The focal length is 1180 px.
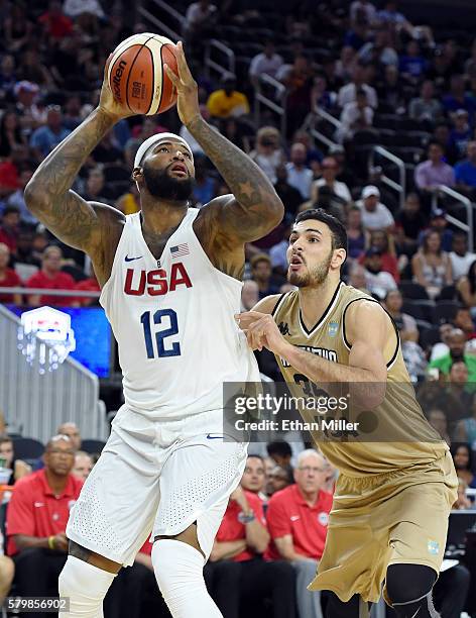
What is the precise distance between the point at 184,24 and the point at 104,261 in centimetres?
1452

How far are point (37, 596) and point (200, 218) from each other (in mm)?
3618

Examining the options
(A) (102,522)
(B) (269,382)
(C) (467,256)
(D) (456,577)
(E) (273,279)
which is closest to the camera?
(A) (102,522)

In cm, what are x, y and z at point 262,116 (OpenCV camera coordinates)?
(37, -289, 1778)

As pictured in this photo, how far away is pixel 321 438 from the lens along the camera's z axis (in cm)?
555

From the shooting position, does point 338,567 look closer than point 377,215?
Yes

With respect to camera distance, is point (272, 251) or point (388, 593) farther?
point (272, 251)

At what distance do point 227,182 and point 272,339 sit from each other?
2.30ft

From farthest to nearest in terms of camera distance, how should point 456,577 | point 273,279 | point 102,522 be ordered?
point 273,279, point 456,577, point 102,522

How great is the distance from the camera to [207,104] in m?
16.9

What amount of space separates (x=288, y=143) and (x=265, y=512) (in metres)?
9.65

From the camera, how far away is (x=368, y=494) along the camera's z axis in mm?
5477

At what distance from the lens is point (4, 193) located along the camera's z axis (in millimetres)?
13609

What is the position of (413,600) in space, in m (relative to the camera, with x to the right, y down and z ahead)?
(0.76, 1.25, 5.09)

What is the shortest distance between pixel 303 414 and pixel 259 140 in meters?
9.99

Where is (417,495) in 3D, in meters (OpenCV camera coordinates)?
(0.80, 0.83, 5.28)

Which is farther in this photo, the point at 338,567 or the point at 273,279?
the point at 273,279

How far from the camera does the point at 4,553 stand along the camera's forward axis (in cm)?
819

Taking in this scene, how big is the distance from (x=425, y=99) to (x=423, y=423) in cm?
1460

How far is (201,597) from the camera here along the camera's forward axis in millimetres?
4551

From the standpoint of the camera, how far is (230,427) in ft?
16.6

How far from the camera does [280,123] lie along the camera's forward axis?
60.0ft

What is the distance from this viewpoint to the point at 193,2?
2042 cm
